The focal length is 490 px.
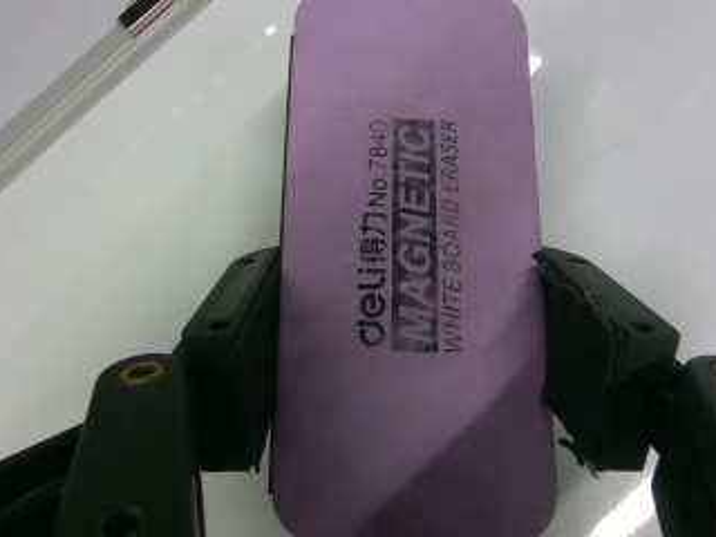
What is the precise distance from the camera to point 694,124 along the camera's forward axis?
12.0cm

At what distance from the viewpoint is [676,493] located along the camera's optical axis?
6.2 centimetres

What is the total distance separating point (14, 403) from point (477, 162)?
13.7cm

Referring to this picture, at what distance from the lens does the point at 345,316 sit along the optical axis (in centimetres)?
7.9

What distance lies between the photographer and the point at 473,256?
0.082m

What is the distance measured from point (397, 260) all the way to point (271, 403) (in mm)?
31

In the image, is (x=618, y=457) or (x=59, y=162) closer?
(x=618, y=457)

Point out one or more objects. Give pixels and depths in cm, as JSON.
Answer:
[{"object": "purple magnetic whiteboard eraser", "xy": [406, 269], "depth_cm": 8.1}]

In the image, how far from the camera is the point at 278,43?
145 millimetres

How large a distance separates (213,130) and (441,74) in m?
0.079

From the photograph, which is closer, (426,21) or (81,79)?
(426,21)

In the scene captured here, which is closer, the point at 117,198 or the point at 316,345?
the point at 316,345

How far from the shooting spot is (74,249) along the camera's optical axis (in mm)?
141

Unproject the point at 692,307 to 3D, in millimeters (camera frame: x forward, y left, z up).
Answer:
(110, -77, -9)

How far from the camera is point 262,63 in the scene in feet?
0.473

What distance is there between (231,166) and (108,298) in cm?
5.1

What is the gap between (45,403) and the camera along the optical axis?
13.1 cm

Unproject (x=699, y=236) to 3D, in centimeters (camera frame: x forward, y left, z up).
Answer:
(11.3, -8.0, 0.8)
